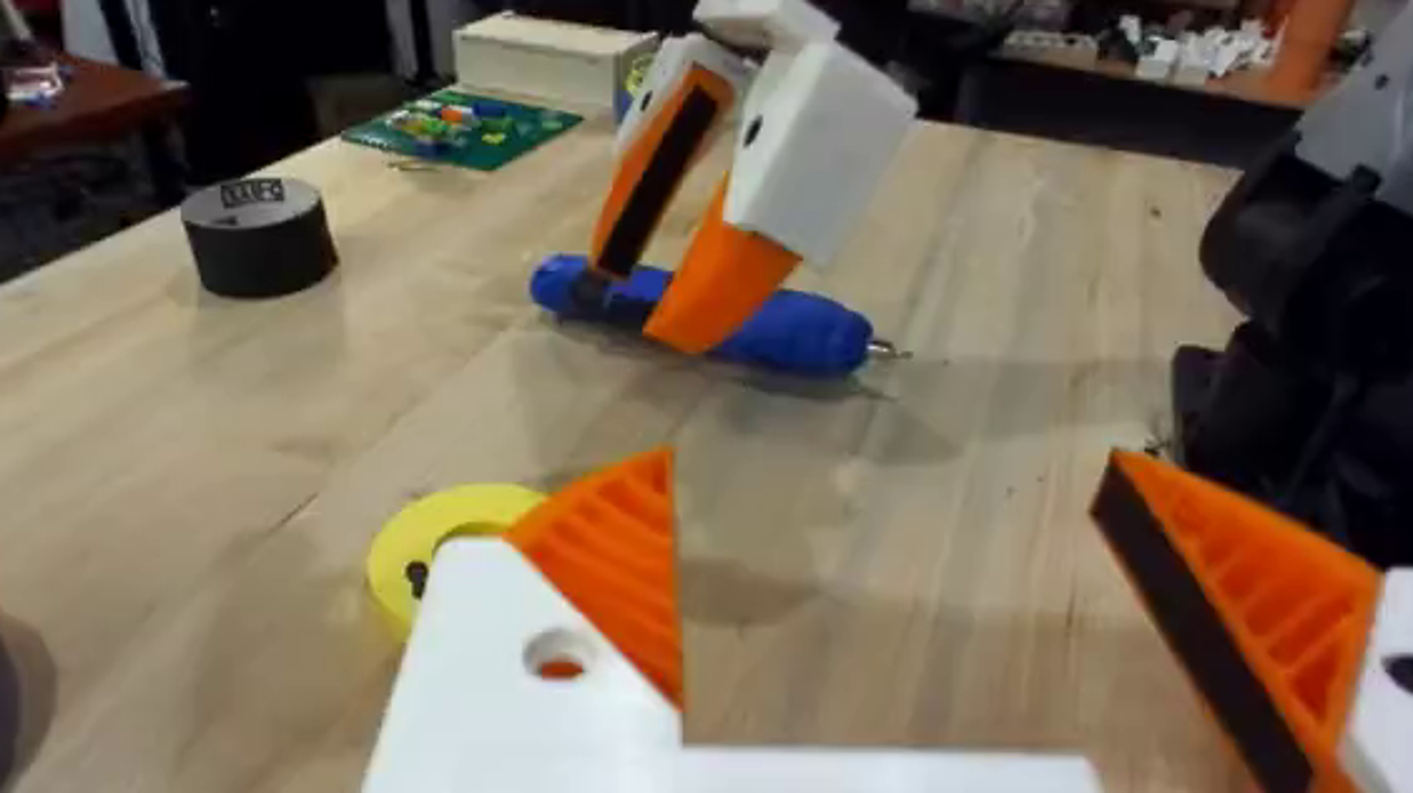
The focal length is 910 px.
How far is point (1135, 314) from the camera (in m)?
0.61
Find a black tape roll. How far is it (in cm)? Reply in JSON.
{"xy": [257, 219], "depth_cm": 58.6}
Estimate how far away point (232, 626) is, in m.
0.37
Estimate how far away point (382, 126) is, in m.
0.86
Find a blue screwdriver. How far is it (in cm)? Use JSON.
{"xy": [801, 337], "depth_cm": 50.8}
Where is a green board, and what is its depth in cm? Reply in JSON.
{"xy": [485, 146], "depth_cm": 82.3}
